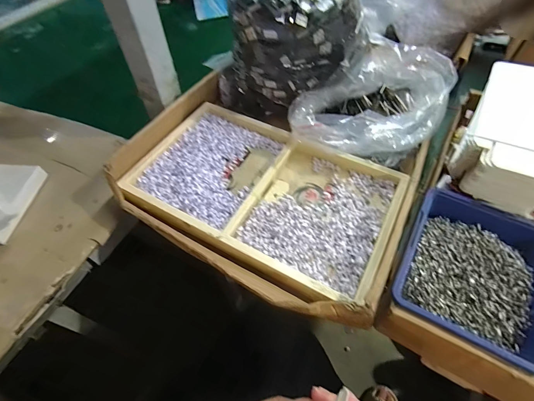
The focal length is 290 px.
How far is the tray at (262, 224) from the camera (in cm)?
38.2
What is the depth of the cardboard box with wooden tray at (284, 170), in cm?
37.4
